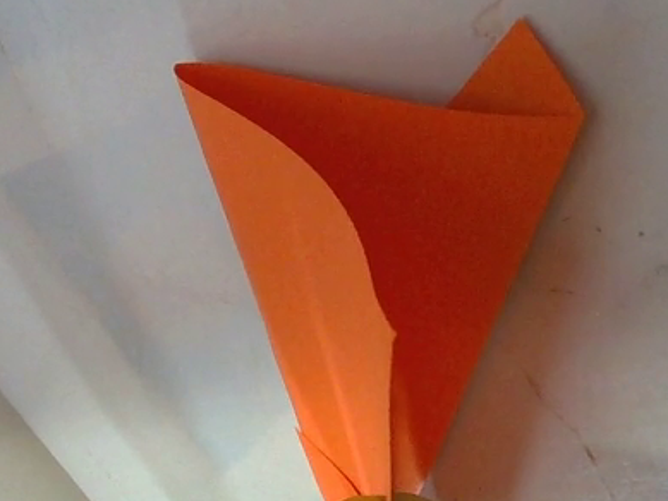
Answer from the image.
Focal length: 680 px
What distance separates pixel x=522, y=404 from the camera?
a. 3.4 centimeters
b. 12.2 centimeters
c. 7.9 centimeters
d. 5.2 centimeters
b. 12.2 centimeters

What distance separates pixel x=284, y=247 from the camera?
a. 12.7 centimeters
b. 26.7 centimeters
a. 12.7 centimeters

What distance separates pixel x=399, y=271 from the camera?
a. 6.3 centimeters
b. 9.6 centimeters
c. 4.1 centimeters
b. 9.6 centimeters

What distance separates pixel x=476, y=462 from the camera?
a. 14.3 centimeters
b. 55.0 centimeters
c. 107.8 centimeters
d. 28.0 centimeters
a. 14.3 centimeters

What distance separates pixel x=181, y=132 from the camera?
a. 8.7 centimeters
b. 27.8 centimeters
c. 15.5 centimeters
c. 15.5 centimeters

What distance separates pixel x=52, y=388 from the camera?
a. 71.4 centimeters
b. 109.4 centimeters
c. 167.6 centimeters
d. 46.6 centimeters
d. 46.6 centimeters

